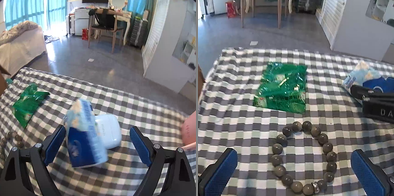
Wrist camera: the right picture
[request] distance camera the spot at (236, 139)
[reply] 14.5 centimeters.
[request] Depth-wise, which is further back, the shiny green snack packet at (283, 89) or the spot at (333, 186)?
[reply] The shiny green snack packet at (283, 89).
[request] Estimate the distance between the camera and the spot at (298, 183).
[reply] 12.1 centimeters.
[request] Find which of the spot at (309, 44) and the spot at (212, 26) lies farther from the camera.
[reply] The spot at (212, 26).
